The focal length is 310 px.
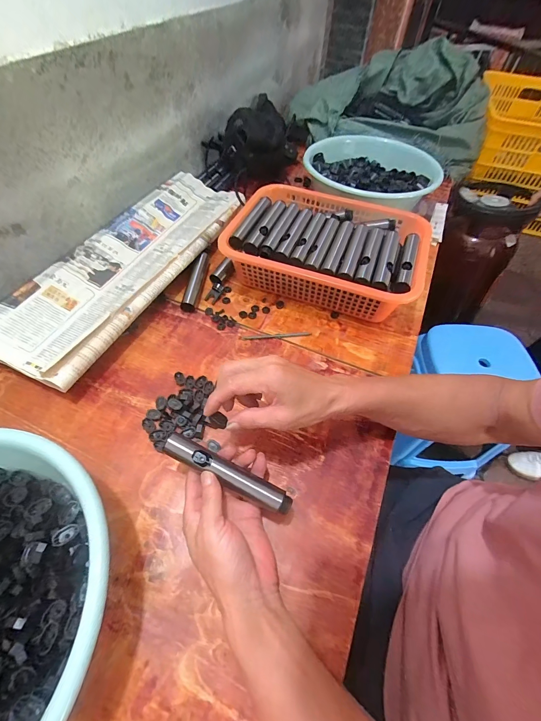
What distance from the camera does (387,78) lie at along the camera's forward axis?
849 millimetres

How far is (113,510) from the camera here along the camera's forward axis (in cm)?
35.8

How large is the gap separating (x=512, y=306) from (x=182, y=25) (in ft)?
4.66

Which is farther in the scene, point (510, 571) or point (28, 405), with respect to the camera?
point (28, 405)

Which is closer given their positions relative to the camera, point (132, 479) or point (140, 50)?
point (132, 479)

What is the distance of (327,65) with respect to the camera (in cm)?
137.0

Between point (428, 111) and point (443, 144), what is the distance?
176 mm

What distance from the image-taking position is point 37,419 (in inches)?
16.55

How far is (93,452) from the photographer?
39.6 cm

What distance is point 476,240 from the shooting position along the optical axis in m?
0.87

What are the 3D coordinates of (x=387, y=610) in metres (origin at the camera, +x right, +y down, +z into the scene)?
(0.157, 0.336, 0.410)

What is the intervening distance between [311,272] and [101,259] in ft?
1.21

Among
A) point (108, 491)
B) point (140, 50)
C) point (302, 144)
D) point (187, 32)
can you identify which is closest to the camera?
point (108, 491)

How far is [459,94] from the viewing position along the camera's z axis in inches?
33.62

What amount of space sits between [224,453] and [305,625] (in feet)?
0.61

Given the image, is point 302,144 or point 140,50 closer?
point 140,50

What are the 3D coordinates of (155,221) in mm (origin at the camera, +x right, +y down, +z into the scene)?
(-233, -281, 620)

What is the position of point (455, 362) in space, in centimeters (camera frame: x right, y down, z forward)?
(47.9, 0.6, 79.0)

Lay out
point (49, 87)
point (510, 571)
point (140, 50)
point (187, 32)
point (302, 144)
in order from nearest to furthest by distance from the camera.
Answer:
1. point (510, 571)
2. point (49, 87)
3. point (140, 50)
4. point (187, 32)
5. point (302, 144)

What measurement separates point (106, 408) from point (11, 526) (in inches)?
6.40

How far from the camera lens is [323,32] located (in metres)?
0.97

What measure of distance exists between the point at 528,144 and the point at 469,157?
137 millimetres

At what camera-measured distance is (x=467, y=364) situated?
78.0 cm
